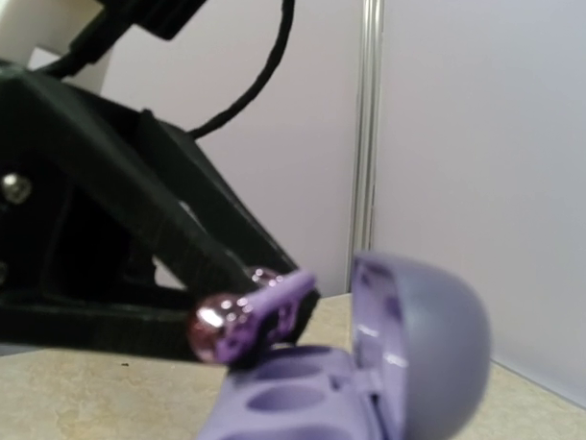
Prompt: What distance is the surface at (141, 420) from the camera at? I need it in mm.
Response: approx. 533 millimetres

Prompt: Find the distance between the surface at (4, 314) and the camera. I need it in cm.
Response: approx. 10.0 centimetres

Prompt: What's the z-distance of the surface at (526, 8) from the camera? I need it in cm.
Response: approx. 62.4 centimetres

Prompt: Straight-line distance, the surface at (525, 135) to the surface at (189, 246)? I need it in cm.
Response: approx. 67.1 centimetres

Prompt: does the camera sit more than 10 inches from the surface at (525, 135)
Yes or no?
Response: yes

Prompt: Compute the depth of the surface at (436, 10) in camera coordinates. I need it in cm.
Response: approx. 76.9 centimetres

